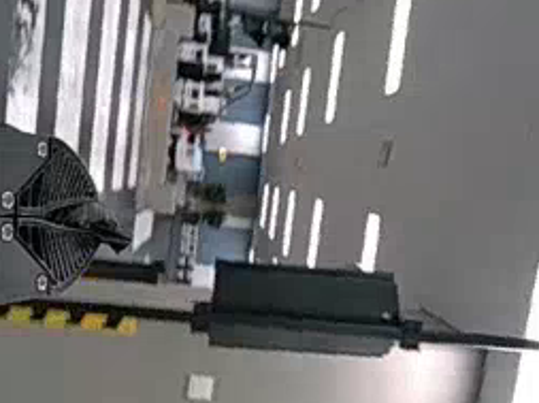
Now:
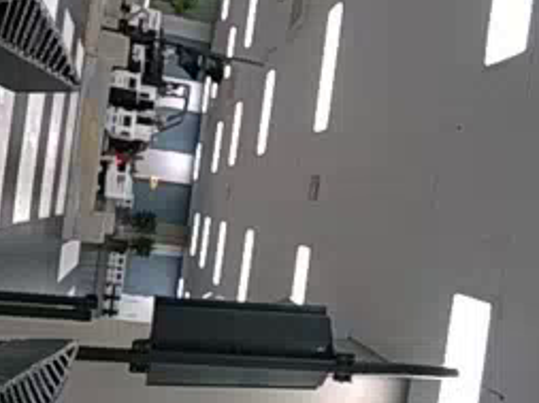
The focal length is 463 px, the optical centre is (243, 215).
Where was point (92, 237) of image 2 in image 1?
[164, 209]
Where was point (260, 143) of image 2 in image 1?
[329, 111]
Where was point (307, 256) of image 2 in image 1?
[378, 224]
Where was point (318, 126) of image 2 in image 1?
[389, 89]
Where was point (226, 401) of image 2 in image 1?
[291, 367]
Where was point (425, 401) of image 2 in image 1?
[502, 375]
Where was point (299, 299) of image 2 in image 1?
[367, 267]
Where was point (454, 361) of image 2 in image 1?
[537, 333]
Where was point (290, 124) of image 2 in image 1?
[360, 88]
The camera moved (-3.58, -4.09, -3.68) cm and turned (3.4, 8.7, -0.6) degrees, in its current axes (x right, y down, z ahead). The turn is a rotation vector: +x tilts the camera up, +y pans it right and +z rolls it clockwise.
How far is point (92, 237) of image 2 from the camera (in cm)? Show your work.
Same point in image 1: (164, 209)
Lens distortion: small
With the camera's turn undone = (164, 209) rotated by (-3.4, -8.7, 0.6) degrees = (89, 236)
Shift in x = 89 − 92 = -3 px, too small to triangulate
Depth ≈ 670.2 cm
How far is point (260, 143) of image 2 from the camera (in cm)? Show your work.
Same point in image 1: (329, 111)
Lens distortion: small
With the camera's turn undone = (329, 111) rotated by (-3.4, -8.7, 0.6) degrees = (258, 142)
Shift in x = 258 − 260 = -2 px, too small to triangulate
Depth ≈ 691.9 cm
